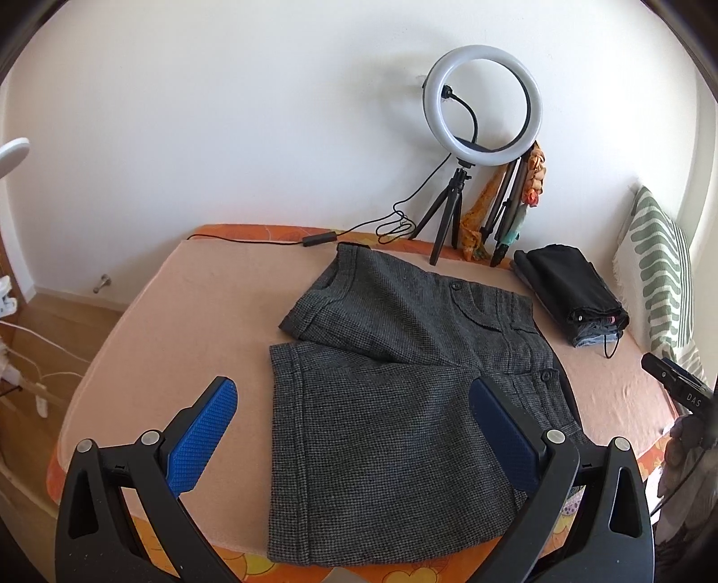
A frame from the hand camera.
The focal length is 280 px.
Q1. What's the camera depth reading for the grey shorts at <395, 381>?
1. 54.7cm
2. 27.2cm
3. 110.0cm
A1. 2

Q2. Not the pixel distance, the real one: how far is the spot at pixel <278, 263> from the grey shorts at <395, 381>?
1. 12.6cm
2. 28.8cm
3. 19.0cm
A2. 2

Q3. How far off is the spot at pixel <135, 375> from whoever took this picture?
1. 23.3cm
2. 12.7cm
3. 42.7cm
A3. 1

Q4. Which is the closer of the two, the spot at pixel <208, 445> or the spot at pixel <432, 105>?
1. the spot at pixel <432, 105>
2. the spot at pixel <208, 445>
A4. 2

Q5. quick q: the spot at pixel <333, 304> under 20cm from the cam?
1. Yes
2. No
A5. 2

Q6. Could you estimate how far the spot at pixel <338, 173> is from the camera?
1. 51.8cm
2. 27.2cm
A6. 1

